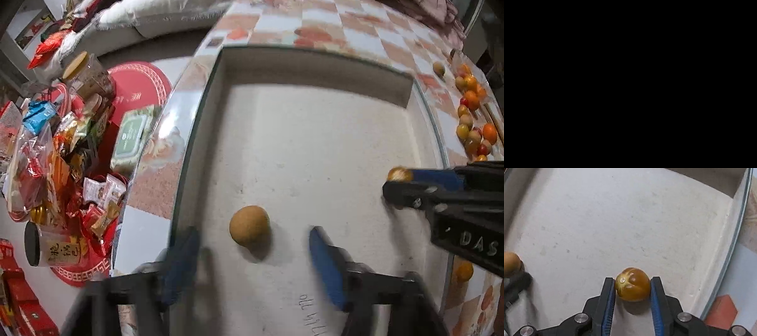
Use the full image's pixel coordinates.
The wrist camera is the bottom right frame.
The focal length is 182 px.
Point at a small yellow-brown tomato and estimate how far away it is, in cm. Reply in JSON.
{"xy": [632, 284], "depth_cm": 11.2}
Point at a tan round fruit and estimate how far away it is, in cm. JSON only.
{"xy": [508, 264], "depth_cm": 13.9}
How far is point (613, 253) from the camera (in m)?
0.139
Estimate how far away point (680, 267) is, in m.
0.127
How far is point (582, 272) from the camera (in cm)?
14.2
